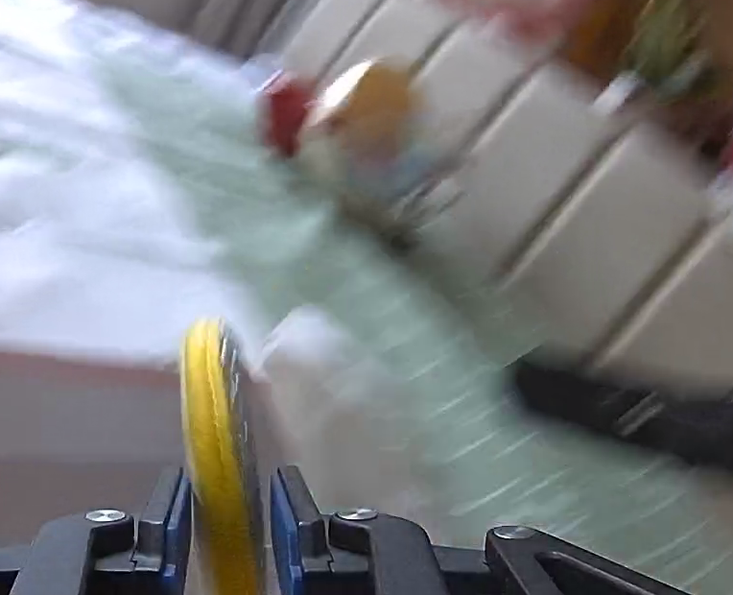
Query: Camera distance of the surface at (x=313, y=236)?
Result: 768 millimeters
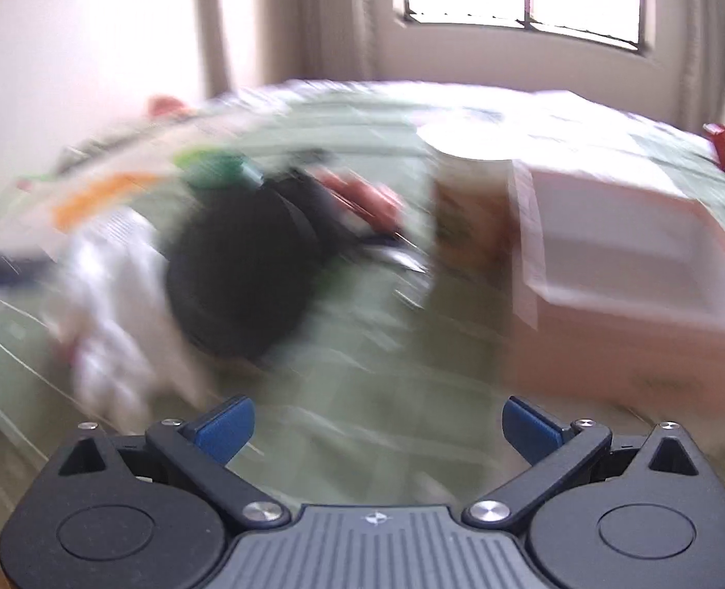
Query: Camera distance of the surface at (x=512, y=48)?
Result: 1623 millimeters
